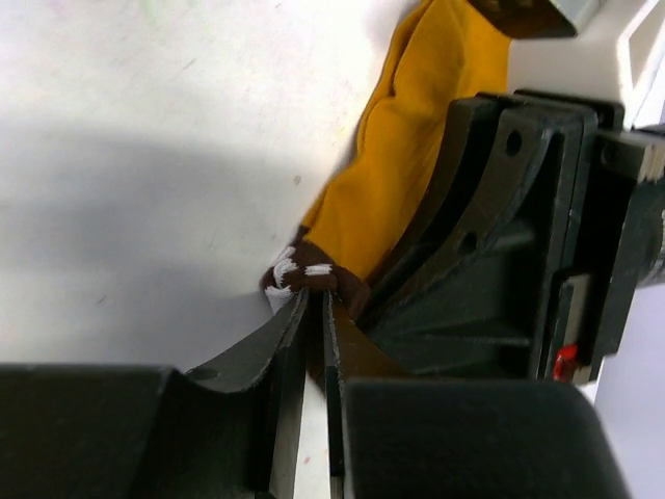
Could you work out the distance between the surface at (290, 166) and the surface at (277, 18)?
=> 4.8 centimetres.
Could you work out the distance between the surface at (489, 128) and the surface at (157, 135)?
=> 10.9 centimetres.
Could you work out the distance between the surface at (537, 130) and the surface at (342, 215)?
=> 7.8 centimetres.
